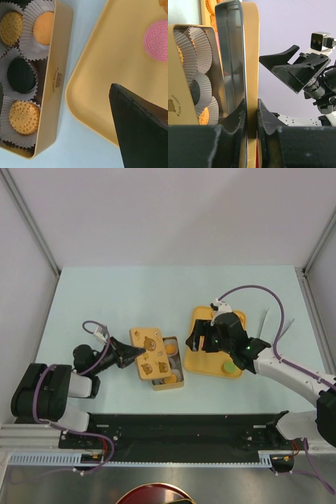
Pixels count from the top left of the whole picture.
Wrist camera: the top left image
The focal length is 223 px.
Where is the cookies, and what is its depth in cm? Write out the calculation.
Pixel: (165, 40)
Edge pixels: (165, 19), (165, 61)
Size in the image = 61 − 19 = 42 px
Actual size ≈ 4.4 cm
Depth = focal length × actual size ÷ size in the image = 223 × 4.4 ÷ 42 = 23.4 cm
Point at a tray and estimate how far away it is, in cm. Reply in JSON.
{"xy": [97, 78], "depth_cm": 26.8}
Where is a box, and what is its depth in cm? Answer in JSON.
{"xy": [61, 38], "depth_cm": 26.3}
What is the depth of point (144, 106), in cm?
10.2
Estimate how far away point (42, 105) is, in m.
0.247
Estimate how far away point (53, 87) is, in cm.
26.4
